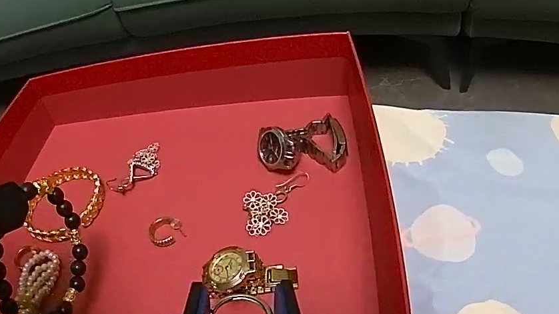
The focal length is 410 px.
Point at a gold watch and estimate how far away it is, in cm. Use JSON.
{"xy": [233, 269], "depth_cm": 18.0}
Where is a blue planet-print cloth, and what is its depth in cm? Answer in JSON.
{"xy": [511, 236], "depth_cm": 17.4}
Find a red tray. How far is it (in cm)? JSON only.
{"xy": [204, 101], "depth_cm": 28.5}
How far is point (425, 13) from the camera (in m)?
0.670
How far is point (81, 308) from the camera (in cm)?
19.7
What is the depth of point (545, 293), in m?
0.150
